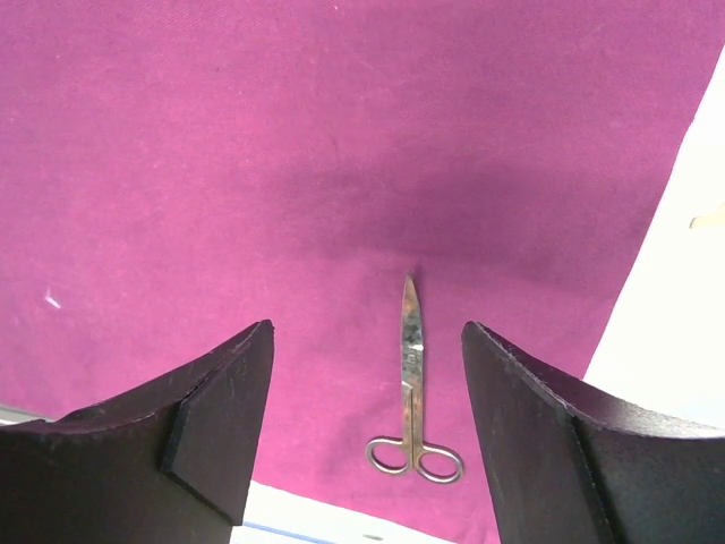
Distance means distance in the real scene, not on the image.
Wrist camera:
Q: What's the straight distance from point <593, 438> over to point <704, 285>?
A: 12.8 cm.
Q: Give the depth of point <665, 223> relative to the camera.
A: 14.7 cm.
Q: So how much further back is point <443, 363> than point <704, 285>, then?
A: 4.8 cm.
